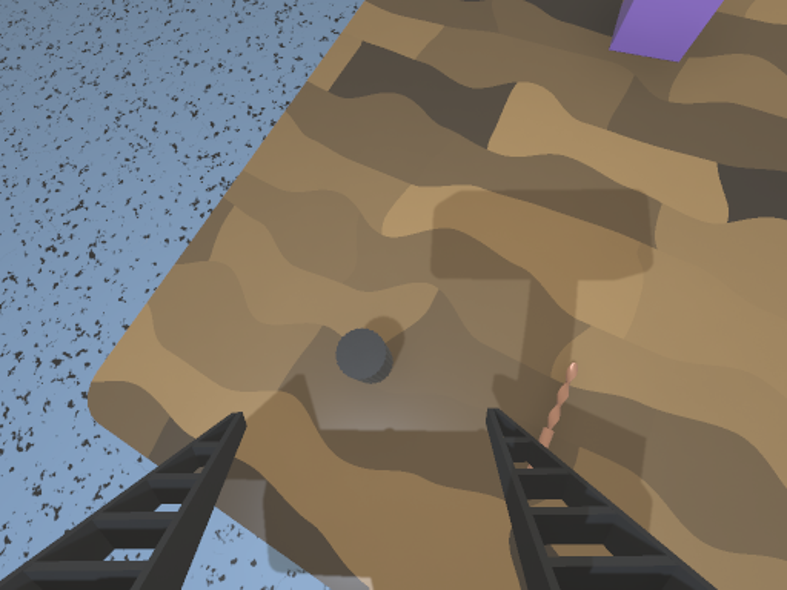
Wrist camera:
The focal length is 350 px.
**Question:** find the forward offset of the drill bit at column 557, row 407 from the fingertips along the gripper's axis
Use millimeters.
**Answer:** 22 mm forward.

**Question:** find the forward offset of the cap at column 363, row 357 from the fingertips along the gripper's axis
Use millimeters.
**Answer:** 23 mm forward.

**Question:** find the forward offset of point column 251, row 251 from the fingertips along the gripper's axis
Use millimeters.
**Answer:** 91 mm forward.

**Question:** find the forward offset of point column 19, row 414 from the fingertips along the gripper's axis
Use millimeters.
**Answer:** 38 mm forward.

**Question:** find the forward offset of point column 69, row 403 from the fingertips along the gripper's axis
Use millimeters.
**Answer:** 40 mm forward.

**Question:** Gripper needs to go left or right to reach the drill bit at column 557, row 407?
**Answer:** Easy: right.

